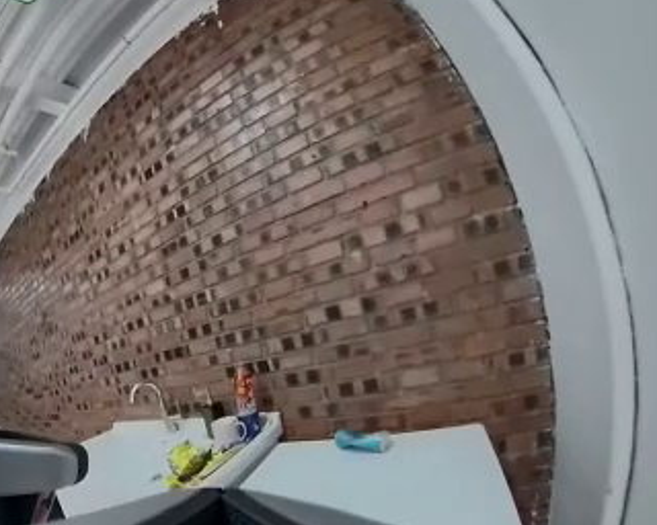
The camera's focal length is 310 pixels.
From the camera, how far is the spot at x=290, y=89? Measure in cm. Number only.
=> 104.6
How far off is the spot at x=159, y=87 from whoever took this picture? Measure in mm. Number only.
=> 1219
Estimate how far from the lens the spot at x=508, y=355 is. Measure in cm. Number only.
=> 83.5
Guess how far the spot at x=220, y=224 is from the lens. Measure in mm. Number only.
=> 1094
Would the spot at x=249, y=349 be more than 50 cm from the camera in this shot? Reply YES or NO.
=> YES.
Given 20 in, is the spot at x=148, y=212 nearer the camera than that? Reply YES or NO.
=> NO.
